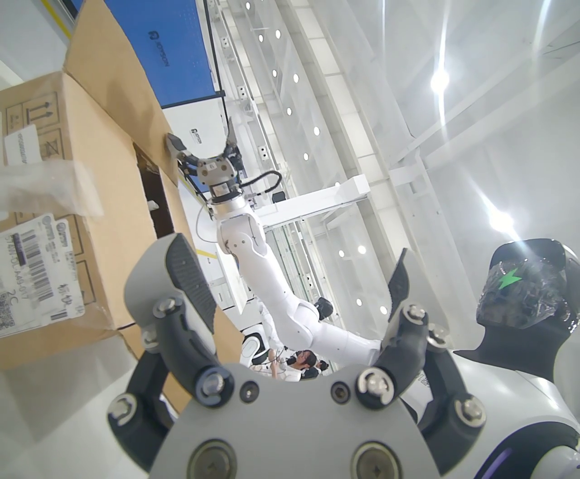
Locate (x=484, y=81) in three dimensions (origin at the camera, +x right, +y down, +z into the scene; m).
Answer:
(3.370, -2.830, 3.547)

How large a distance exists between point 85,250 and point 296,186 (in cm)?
757.9

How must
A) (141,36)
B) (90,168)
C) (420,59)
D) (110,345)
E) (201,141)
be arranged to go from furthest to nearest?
(420,59) > (201,141) > (141,36) > (110,345) > (90,168)

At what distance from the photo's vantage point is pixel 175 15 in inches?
65.94

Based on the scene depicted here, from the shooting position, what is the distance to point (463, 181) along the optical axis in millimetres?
4772

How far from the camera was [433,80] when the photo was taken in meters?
4.292

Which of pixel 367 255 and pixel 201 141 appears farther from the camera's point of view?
pixel 367 255

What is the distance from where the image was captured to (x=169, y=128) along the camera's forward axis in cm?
41.6

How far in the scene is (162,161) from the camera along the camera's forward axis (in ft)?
1.267

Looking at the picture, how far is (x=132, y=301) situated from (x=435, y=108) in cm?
615.9

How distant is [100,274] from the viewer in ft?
0.514

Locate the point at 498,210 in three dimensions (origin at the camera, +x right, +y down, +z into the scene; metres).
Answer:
(4.139, -0.579, 4.237)

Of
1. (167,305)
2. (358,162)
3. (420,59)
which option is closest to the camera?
(167,305)

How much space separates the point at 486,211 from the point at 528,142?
156.3cm

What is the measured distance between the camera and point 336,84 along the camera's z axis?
231.63 inches

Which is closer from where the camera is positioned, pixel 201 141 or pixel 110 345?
pixel 110 345

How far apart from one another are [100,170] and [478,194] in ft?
19.871

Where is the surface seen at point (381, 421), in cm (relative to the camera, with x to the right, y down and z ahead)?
(2.1, 4.5, 5.1)

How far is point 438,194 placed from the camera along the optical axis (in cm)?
553.9

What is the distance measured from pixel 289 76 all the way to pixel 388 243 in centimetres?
617.2

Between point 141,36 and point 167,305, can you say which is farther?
point 141,36

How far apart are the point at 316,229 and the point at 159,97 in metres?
6.490

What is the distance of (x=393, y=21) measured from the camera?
4.285m
